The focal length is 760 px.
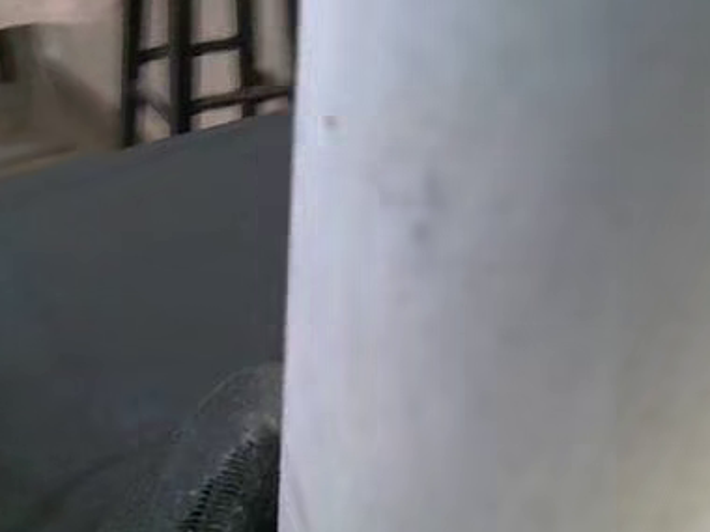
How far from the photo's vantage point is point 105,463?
0.227 m

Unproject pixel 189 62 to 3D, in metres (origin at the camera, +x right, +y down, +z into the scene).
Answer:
(-0.197, -0.243, 0.910)

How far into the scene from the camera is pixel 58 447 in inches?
8.99

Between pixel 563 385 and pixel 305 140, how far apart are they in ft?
0.078

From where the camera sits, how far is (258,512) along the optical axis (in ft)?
0.216

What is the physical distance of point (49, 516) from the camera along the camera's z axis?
0.211 metres

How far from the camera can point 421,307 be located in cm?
4.9

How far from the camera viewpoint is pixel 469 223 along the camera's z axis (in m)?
0.045

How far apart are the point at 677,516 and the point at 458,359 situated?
2.0 cm

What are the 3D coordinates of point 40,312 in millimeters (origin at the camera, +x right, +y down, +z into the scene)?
(-112, 17, 270)

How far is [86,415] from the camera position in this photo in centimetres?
23.8

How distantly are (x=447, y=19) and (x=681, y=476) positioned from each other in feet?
0.114

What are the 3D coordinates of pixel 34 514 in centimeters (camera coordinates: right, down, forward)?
(-9.0, 7.0, 21.1)

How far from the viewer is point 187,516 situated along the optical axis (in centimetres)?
6.3

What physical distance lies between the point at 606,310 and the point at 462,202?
0.036ft

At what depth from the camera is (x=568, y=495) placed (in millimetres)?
51
